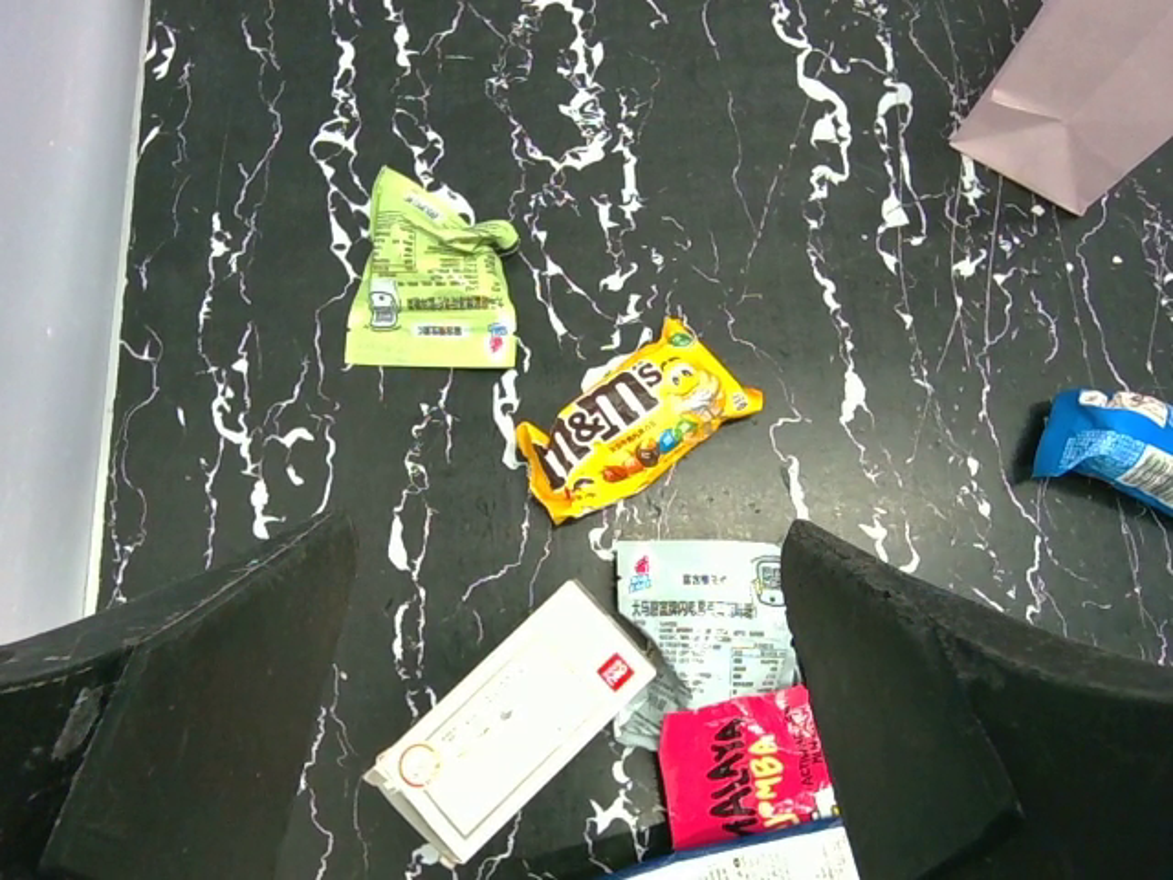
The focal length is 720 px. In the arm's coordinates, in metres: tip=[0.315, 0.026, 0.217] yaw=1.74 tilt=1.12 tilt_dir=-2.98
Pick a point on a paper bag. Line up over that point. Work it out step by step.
Paper bag: pixel (1076, 109)
Spot straight below the gripper: (563, 585)
Gap right in the picture ≈ 0.249 m
Gap up in the picture ≈ 0.226 m
Picture right, in the arm's axes = (cos(yaw), sin(yaw)) = (cos(1.74), sin(1.74)) = (-0.168, 0.986)
Picture up, in the arm's axes = (-sin(yaw), cos(yaw)) = (-0.986, -0.168)
Move = gap right * picture right + gap up * picture up = 0.249 * (-0.168, 0.986) + 0.226 * (-0.986, -0.168) = (-0.265, 0.208) m
Target = tip + move = (0.315, 0.026) + (-0.265, 0.208) = (0.050, 0.234) m
Distance to move = sqrt((-0.265)^2 + 0.208^2) = 0.337 m
Lined up before the move (within 0.02 m)? 0.337 >= 0.02, so no
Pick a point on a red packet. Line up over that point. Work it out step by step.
Red packet: pixel (743, 769)
Spot straight below the gripper: (563, 585)
Gap right in the picture ≈ 0.079 m
Gap up in the picture ≈ -0.077 m
Picture right, in the arm's axes = (cos(yaw), sin(yaw)) = (cos(1.74), sin(1.74)) = (-0.168, 0.986)
Picture up, in the arm's axes = (-sin(yaw), cos(yaw)) = (-0.986, -0.168)
Move = gap right * picture right + gap up * picture up = 0.079 * (-0.168, 0.986) + (-0.077) * (-0.986, -0.168) = (0.063, 0.091) m
Target = tip + move = (0.315, 0.026) + (0.063, 0.091) = (0.378, 0.117) m
Distance to move = sqrt(0.063^2 + 0.091^2) = 0.111 m
Lined up before the move (within 0.02 m)? 0.111 >= 0.02, so no
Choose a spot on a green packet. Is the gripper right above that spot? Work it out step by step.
Green packet: pixel (433, 307)
Spot straight below the gripper: (563, 585)
Gap right in the picture ≈ -0.067 m
Gap up in the picture ≈ 0.140 m
Picture right, in the arm's axes = (cos(yaw), sin(yaw)) = (cos(1.74), sin(1.74)) = (-0.168, 0.986)
Picture up, in the arm's axes = (-sin(yaw), cos(yaw)) = (-0.986, -0.168)
Move = gap right * picture right + gap up * picture up = -0.067 * (-0.168, 0.986) + 0.140 * (-0.986, -0.168) = (-0.127, -0.090) m
Target = tip + move = (0.315, 0.026) + (-0.127, -0.090) = (0.188, -0.064) m
Distance to move = sqrt((-0.127)^2 + (-0.090)^2) = 0.156 m
Lined up (within 0.02 m)? 0.156 >= 0.02, so no
